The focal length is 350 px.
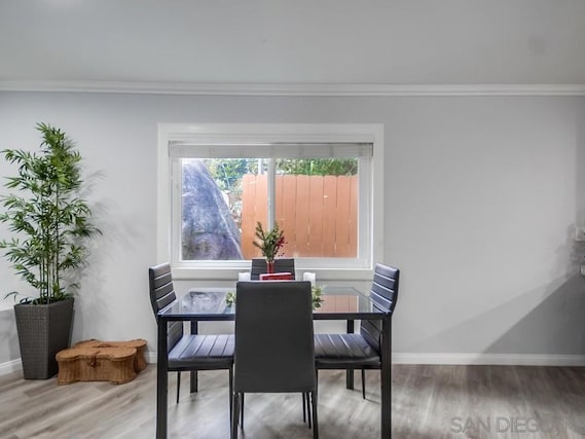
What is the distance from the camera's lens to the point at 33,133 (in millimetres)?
3018

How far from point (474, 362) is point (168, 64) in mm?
3577

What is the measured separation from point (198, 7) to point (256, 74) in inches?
37.6

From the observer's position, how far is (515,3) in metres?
1.94

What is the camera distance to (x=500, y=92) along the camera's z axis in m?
3.12

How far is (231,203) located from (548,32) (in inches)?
103

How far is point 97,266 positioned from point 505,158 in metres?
3.73

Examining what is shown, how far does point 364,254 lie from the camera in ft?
10.7

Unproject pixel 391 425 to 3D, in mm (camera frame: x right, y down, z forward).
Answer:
(582, 1217, 2086)

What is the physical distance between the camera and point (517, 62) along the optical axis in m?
2.65

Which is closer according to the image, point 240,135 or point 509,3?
point 509,3

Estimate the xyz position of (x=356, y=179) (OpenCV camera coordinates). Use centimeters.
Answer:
(59, -37, 327)

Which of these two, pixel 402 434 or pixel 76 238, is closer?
pixel 402 434

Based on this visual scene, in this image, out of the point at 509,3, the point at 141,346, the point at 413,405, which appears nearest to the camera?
the point at 509,3

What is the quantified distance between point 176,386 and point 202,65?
8.17 ft

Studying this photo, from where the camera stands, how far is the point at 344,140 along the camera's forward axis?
3.13m

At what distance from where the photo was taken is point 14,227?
2.81 metres

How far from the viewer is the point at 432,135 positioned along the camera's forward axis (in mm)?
3139

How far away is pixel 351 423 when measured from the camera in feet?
7.23

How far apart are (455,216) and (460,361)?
1.27m

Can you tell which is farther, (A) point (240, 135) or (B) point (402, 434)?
(A) point (240, 135)

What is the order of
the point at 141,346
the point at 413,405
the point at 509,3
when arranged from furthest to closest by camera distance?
the point at 141,346 → the point at 413,405 → the point at 509,3

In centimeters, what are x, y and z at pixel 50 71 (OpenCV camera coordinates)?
(-197, -121, 277)
